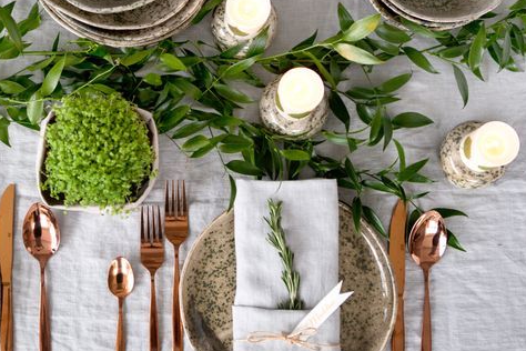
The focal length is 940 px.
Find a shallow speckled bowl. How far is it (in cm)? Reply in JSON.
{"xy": [355, 312], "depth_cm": 104.7}
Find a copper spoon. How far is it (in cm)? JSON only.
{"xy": [42, 252], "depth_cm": 104.8}
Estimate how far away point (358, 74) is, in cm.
104.7
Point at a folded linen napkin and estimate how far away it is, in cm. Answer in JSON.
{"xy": [271, 288], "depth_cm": 102.6}
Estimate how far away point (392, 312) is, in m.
1.03
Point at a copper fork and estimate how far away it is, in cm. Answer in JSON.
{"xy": [176, 239], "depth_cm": 104.9}
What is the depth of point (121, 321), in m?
1.05
